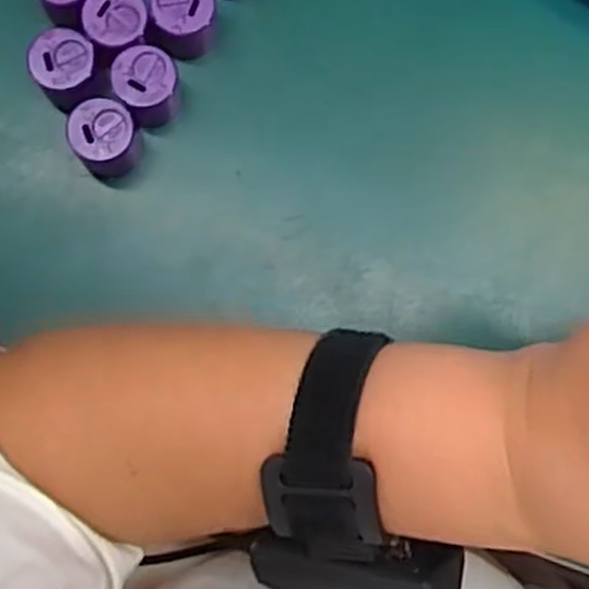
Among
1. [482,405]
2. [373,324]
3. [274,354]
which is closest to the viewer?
[482,405]

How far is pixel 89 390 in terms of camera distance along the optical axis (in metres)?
0.27

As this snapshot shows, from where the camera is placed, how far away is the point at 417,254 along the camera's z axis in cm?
38.4

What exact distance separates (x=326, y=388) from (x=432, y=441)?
38mm

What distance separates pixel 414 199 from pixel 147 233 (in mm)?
126

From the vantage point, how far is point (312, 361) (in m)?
0.27

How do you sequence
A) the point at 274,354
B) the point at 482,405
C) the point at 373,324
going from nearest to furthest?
the point at 482,405
the point at 274,354
the point at 373,324

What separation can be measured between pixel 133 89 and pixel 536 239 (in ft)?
0.65

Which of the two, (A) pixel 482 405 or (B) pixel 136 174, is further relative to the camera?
(B) pixel 136 174

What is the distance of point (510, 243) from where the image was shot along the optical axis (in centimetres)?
39.0

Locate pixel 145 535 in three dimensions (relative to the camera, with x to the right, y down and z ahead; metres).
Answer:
(-0.051, 0.081, 0.289)

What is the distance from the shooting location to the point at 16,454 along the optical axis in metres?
0.27

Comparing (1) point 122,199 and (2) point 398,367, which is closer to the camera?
(2) point 398,367

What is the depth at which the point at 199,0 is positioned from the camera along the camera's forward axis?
1.181 ft

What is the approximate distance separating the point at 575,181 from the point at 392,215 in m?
0.09

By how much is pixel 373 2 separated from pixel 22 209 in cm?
19.8

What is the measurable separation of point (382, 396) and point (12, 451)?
0.12 meters

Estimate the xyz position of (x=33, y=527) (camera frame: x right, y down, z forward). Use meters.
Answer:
(-0.079, 0.070, 0.258)

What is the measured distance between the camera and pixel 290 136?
39.5cm

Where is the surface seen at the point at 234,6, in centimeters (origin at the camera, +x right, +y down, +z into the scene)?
(-2.9, -14.2, 40.0)

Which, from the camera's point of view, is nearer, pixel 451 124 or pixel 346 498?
pixel 346 498

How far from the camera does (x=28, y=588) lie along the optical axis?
0.812 feet

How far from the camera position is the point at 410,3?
0.41 m
